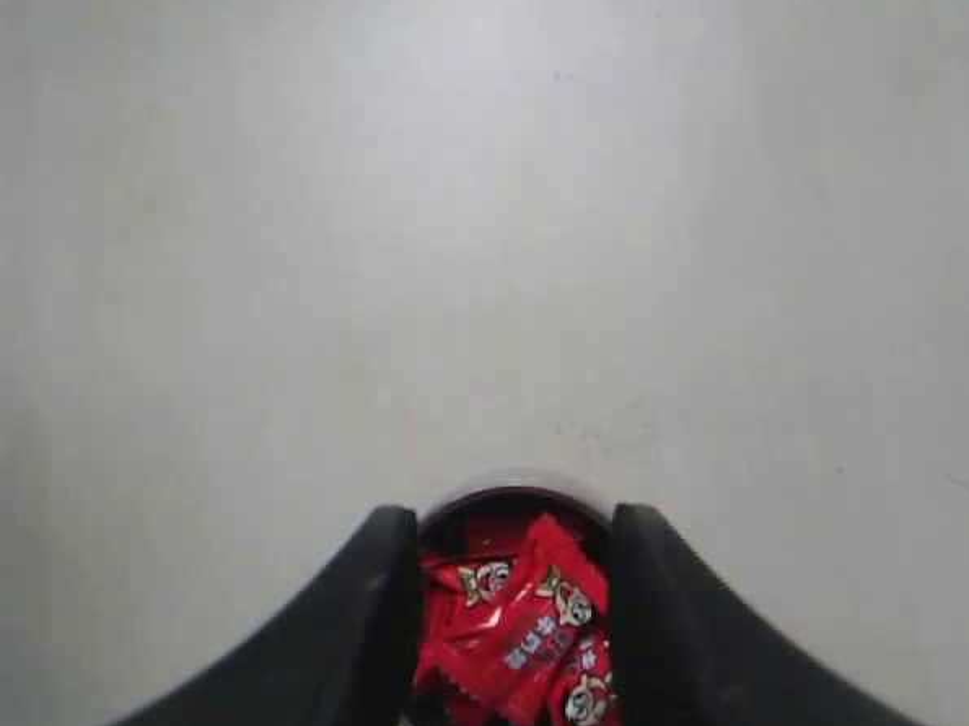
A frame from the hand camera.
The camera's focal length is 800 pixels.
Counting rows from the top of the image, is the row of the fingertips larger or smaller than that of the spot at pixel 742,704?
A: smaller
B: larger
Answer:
A: smaller
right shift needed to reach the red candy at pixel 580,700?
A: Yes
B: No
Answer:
A: Yes
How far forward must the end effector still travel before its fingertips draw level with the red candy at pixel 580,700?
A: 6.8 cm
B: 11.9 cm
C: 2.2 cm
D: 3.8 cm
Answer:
D: 3.8 cm
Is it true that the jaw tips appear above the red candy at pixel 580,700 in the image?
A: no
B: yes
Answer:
B: yes
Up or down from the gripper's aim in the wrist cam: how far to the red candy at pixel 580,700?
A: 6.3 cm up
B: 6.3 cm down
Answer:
B: 6.3 cm down
